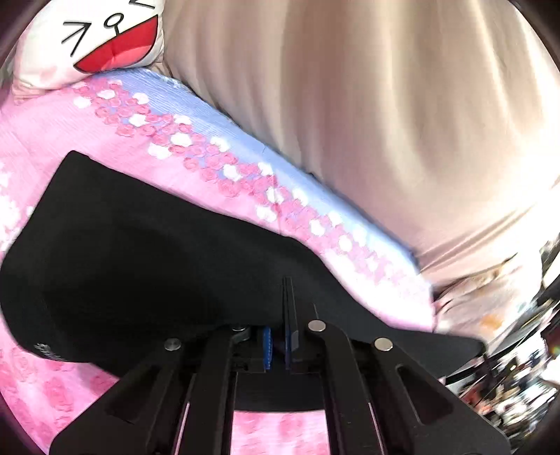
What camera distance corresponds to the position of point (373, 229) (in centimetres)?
56.8

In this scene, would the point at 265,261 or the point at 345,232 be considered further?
the point at 345,232

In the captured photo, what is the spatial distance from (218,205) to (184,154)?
0.335 ft

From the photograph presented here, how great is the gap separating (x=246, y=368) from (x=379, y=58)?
0.382 meters

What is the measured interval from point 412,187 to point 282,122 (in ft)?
0.985

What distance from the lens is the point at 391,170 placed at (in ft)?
1.208

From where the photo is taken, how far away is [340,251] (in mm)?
419

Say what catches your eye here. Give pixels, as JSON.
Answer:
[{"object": "pink bedsheet", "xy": [42, 140]}]

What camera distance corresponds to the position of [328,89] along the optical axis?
295 mm

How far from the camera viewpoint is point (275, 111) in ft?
1.224

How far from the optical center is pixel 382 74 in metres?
0.241

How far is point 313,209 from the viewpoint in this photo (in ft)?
1.428

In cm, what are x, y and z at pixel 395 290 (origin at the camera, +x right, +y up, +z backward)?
(30.9, -16.5, -49.3)

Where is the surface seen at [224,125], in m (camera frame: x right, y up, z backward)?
(-0.111, 0.211, -0.399)

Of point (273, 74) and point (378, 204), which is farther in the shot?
point (378, 204)

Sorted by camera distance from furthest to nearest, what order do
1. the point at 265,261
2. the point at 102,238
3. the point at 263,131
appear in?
the point at 263,131, the point at 265,261, the point at 102,238

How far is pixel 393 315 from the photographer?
1.394 feet

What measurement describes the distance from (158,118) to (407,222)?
59.0 cm
